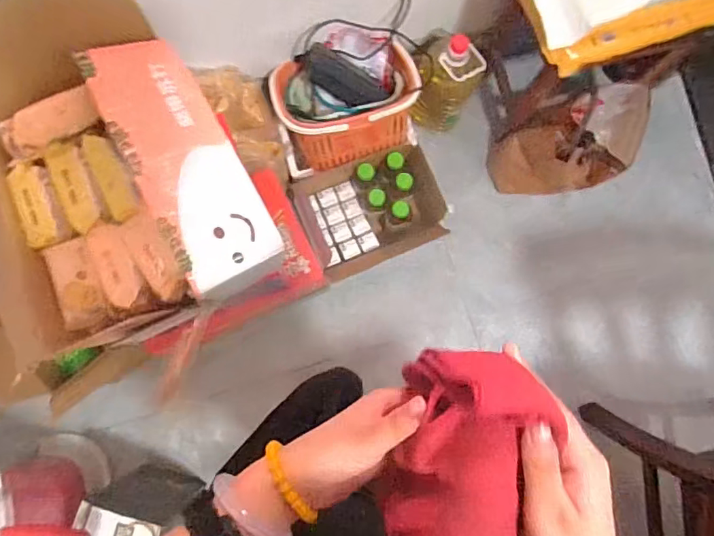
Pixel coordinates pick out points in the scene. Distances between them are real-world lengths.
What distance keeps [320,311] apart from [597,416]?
29.57 inches

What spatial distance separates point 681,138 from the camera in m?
1.519

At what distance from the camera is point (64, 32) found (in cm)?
62.6

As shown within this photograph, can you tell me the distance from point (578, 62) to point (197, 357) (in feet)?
3.817

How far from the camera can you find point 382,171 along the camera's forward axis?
130.8cm

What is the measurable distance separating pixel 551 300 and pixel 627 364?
322 mm

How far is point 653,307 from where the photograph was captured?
4.729 feet

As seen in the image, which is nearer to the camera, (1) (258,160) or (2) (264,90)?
(1) (258,160)

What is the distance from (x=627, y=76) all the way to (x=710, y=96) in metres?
0.332

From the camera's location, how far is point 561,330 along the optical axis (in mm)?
1455

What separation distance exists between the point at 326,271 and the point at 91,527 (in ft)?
2.454

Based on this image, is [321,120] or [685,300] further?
[685,300]

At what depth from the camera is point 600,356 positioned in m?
1.502

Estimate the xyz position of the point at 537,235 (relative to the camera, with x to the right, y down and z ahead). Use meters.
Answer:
(0.496, -0.091, 1.401)

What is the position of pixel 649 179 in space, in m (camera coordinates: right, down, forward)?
(0.789, -0.238, 1.378)

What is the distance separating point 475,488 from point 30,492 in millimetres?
1237

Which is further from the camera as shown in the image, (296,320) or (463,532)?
(296,320)

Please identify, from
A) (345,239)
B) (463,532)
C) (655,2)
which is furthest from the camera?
(345,239)

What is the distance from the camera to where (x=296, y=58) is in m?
1.195

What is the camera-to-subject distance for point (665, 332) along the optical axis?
4.771 feet

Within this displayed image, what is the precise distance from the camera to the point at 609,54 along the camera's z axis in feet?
3.345

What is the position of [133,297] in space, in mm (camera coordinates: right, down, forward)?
(-285, 38, 651)

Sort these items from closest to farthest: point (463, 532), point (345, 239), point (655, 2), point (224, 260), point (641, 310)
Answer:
point (463, 532)
point (224, 260)
point (655, 2)
point (345, 239)
point (641, 310)
